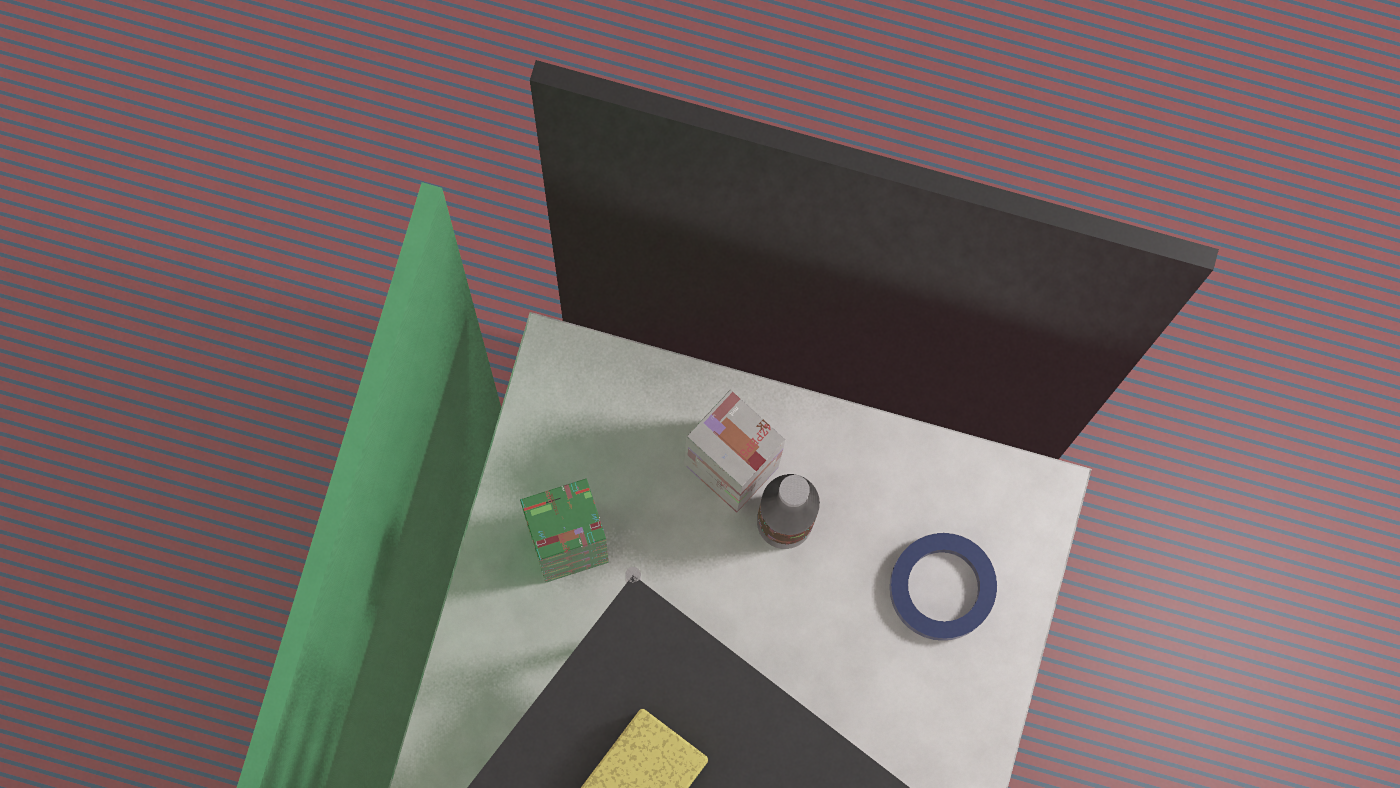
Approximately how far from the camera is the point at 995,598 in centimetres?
338.0

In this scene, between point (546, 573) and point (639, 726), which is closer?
point (639, 726)

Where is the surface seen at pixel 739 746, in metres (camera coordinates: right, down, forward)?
(0.035, 0.309, 2.815)

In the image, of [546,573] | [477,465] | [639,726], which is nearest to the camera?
[639,726]

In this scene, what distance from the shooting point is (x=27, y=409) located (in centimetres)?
428.1

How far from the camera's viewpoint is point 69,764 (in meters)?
4.200

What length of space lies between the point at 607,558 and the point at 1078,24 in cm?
137.9

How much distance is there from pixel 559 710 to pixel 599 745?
47 millimetres

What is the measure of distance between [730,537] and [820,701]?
0.650 feet

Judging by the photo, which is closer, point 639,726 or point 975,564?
point 639,726

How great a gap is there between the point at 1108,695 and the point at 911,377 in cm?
69.2

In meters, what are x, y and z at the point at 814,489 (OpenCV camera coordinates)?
(0.117, 0.098, 3.275)

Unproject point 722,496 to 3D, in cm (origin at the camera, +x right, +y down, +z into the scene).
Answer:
(2.4, 10.9, 339.6)

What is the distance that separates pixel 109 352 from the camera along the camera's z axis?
4.296 m

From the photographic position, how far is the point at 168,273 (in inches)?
169.93

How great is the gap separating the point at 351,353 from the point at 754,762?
1.619 m

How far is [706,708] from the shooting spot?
282.1 cm

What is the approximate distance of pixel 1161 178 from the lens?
4360 mm

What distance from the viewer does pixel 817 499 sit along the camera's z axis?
3273 mm

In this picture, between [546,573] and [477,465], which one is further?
[477,465]

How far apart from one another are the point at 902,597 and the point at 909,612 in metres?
0.017

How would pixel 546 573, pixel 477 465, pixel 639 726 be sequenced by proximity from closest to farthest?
1. pixel 639 726
2. pixel 546 573
3. pixel 477 465

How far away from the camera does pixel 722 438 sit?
127.42 inches
